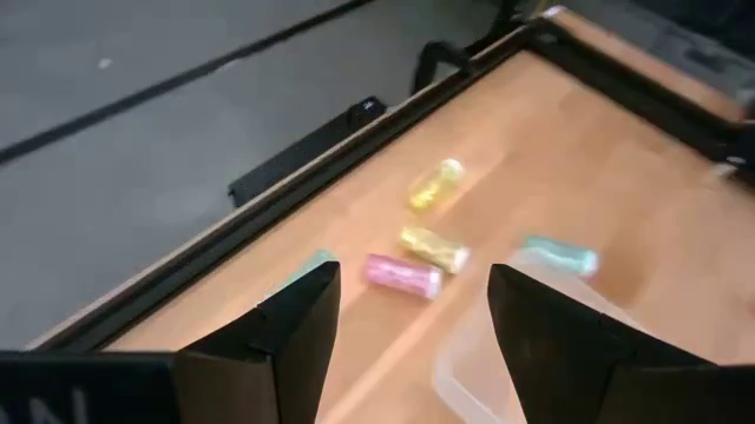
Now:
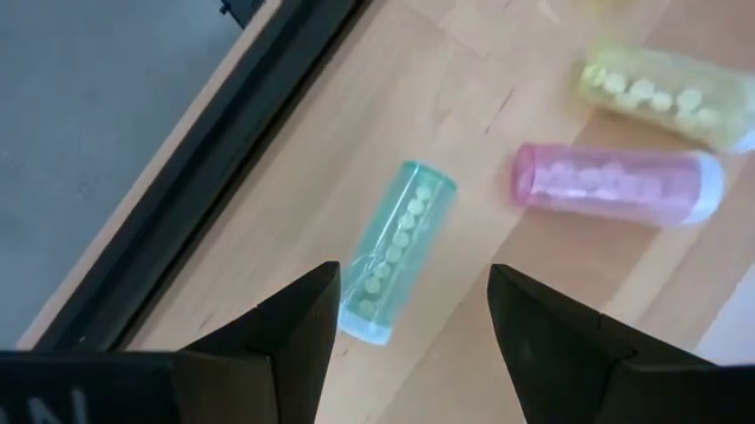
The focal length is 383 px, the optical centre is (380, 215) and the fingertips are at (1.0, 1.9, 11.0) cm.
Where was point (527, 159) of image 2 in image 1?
[370, 259]
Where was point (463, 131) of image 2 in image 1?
[347, 247]
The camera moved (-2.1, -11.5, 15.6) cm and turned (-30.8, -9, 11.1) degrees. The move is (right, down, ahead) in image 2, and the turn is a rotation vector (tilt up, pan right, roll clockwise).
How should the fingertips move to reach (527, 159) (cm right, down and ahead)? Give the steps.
Same point in image 1: (370, 259)
Lens distortion: small
Without the rotation = (370, 259) rotated by (30.8, 9, -11.1) degrees = (421, 38)
Parallax in y = 38 - 159 = -121 px
Pixels from centre = 38 - 215 = -177 px
Depth = (focal length × move down - pixels from centre × move ahead) / parallax = (383 × (-11.5) - (-177) × 15.6) / (-121) = (-4404.5 - (-2761.2)) / (-121) = -1643.3 / (-121) = 13.6 cm
Right of the camera = (x - centre x) × depth / focal length = (527 - 380) × 13.6 / 383 = 5.2 cm
Down from the camera = (y - centre y) × depth / focal length = (159 - 215) × 13.6 / 383 = -2.0 cm
From the fingertips = (right, down, depth) - fingertips = (5.2, -2.0, 13.6) - (1.0, 1.9, 11.0) = (4.2, -3.9, 2.6) cm
Would the fingertips close on that exact spot? no
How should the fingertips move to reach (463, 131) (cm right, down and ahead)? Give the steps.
Same point in image 1: (347, 247)
Lens distortion: small
Without the rotation = (347, 247) rotated by (30.8, 9, -11.1) degrees = (394, 29)
Parallax in y = 29 - 131 = -102 px
Pixels from centre = 29 - 215 = -186 px
Depth = (focal length × move down - pixels from centre × move ahead) / parallax = (383 × (-11.5) - (-186) × 15.6) / (-102) = (-4404.5 - (-2901.6)) / (-102) = -1502.9 / (-102) = 14.7 cm
Right of the camera = (x - centre x) × depth / focal length = (463 - 380) × 14.7 / 383 = 3.2 cm
Down from the camera = (y - centre y) × depth / focal length = (131 - 215) × 14.7 / 383 = -3.2 cm
From the fingertips = (right, down, depth) - fingertips = (3.2, -3.2, 14.7) - (1.0, 1.9, 11.0) = (2.2, -5.1, 3.7) cm
Would the fingertips close on that exact spot? no
